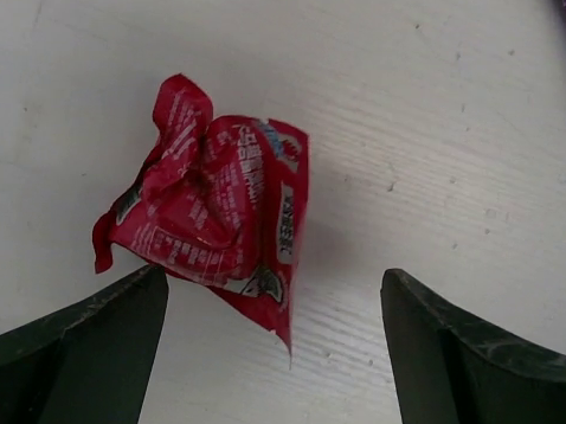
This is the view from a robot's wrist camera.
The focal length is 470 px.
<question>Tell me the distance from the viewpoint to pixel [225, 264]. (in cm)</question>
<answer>15.1 cm</answer>
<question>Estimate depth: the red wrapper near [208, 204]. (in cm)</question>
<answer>14.7 cm</answer>
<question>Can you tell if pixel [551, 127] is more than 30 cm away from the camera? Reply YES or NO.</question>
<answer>NO</answer>
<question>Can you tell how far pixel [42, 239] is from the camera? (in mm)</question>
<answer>185 mm</answer>
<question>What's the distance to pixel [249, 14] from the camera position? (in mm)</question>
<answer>173 mm</answer>
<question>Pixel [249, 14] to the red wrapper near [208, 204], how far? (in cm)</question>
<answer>7.6 cm</answer>
